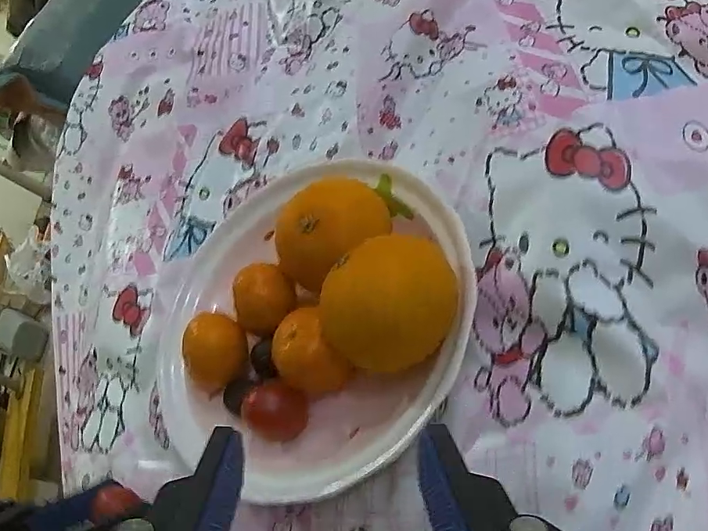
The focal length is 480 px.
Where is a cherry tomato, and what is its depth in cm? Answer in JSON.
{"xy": [275, 409], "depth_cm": 23.6}
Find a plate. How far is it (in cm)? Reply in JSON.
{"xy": [357, 430], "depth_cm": 22.8}
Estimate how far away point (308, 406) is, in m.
0.253
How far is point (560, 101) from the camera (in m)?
0.212
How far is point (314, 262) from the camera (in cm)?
23.6
